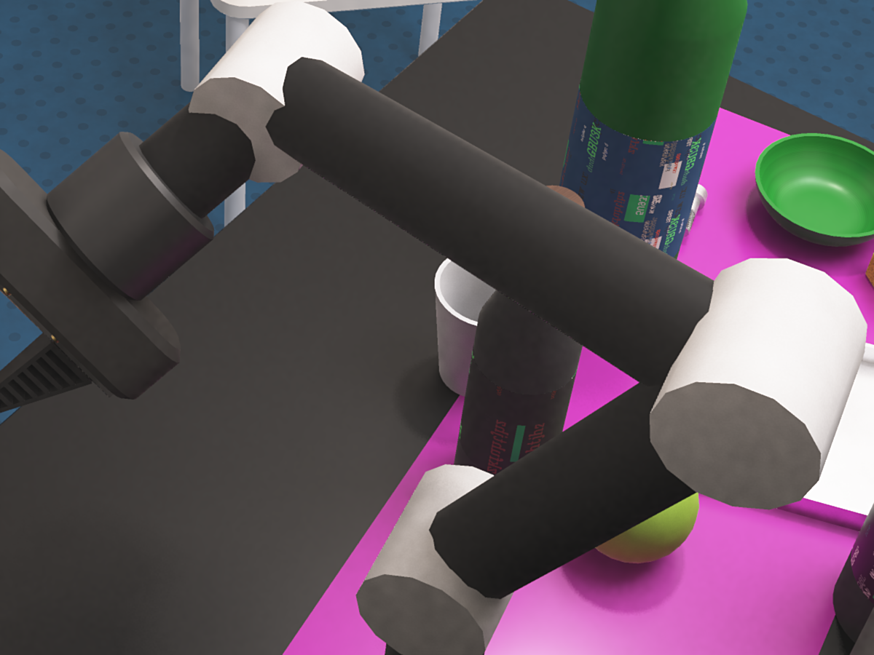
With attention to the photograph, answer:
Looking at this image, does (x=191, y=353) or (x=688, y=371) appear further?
(x=191, y=353)

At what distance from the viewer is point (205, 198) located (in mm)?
853

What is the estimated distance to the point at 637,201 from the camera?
3.570 feet

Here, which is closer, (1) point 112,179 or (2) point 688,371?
(2) point 688,371

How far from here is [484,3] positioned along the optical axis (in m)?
1.385

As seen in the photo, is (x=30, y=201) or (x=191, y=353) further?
(x=191, y=353)

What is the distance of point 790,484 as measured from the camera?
615 millimetres

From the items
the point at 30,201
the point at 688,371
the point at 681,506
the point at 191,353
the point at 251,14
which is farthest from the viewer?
the point at 251,14

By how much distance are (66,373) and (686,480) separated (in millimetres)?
374

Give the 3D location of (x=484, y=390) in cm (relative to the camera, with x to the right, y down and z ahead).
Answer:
(2.7, 3.5, 97.1)

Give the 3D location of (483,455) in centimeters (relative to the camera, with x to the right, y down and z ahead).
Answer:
(2.7, 7.4, 100.6)

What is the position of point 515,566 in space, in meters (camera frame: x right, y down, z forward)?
(0.033, 0.101, 0.733)

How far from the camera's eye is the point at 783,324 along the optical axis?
0.614 m

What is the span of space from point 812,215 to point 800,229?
52 millimetres

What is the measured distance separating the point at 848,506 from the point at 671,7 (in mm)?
319

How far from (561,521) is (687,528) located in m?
0.316

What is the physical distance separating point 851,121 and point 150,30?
113.5 centimetres

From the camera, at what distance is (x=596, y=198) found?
3.601 feet

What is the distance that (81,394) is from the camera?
107.6cm

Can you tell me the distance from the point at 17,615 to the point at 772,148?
62.5 centimetres

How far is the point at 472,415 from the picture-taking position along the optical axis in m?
0.995

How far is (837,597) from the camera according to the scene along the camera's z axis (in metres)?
1.016

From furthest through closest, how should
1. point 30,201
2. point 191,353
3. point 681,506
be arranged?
point 191,353 > point 681,506 > point 30,201
